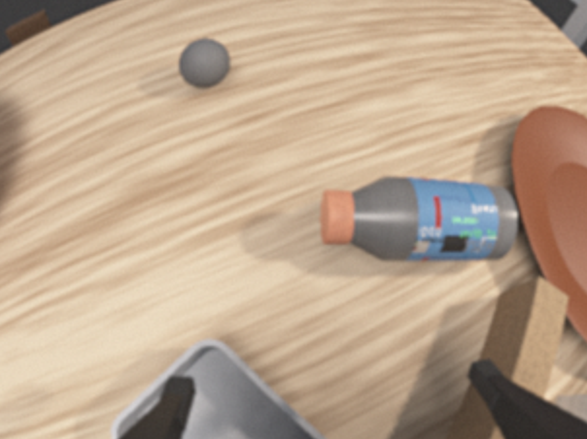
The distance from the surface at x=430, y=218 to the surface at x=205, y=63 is 0.18 meters.
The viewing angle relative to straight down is 26 degrees.
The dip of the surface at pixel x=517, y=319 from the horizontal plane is 89 degrees.
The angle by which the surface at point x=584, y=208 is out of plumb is 90 degrees.
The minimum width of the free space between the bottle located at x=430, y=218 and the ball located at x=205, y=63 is 0.12 meters.
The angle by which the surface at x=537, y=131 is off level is 25 degrees.
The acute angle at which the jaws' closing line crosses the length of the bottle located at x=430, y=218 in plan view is 1 degree.
